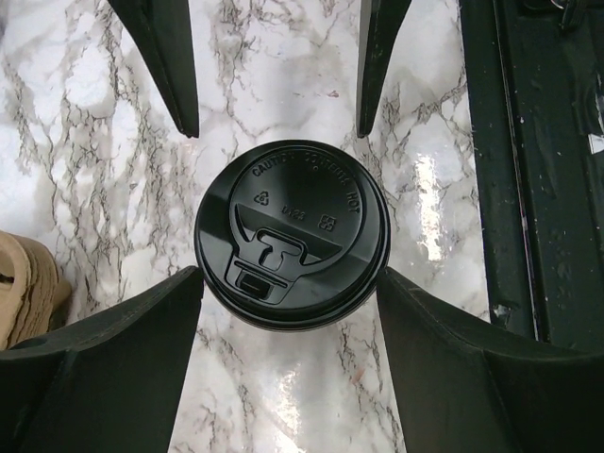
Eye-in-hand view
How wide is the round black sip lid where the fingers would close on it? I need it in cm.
8.3cm
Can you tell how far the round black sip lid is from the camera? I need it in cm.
15.7cm
